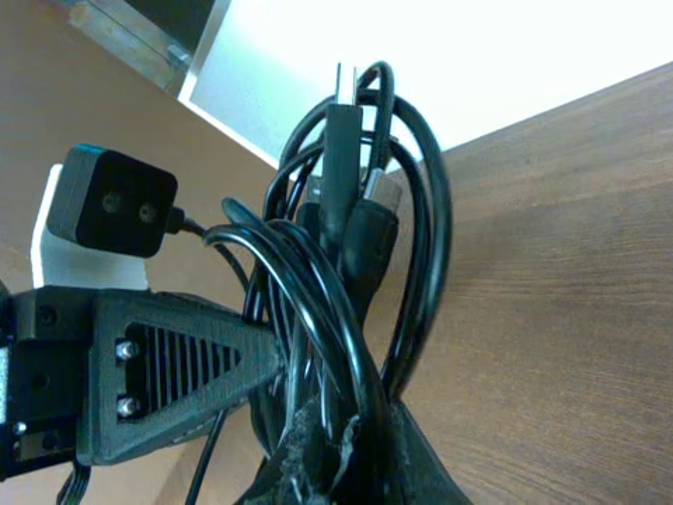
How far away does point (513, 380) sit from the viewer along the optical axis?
356 millimetres

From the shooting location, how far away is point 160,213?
22.2 cm

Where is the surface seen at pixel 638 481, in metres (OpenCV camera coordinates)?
(0.172, 0.131, 0.247)

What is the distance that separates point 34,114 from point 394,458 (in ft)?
3.253

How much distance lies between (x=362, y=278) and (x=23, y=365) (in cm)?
13.6

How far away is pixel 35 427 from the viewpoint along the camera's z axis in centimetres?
17.2

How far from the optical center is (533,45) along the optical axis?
464 mm

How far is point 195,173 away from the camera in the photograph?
0.966 metres

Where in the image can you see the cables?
[355, 239]

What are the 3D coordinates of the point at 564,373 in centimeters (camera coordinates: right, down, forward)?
(16.7, 8.9, 32.3)

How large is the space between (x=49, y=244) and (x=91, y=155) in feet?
0.138

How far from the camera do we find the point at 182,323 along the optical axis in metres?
0.177

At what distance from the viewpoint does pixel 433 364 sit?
0.447 meters

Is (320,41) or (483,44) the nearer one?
(483,44)

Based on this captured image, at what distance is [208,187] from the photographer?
97.6cm

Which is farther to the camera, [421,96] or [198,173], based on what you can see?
[198,173]

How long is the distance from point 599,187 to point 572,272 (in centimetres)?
8.9

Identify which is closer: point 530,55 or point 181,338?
point 181,338
